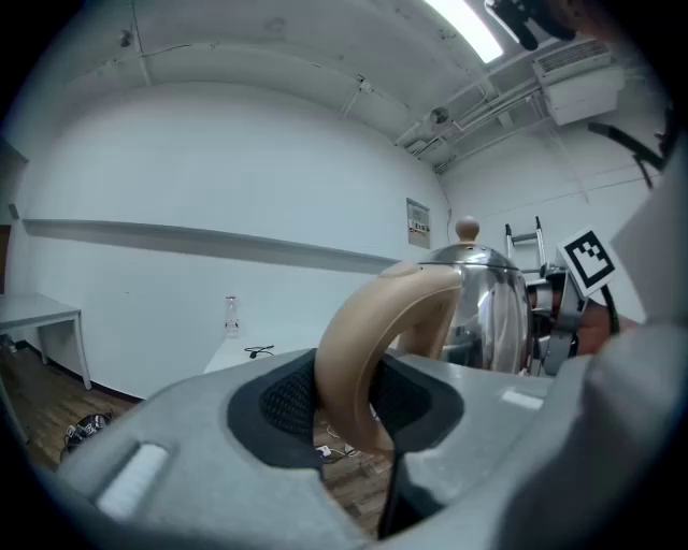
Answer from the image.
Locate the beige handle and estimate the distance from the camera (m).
(370,333), 0.085 metres

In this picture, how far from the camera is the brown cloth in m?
There isn't a brown cloth in this view.

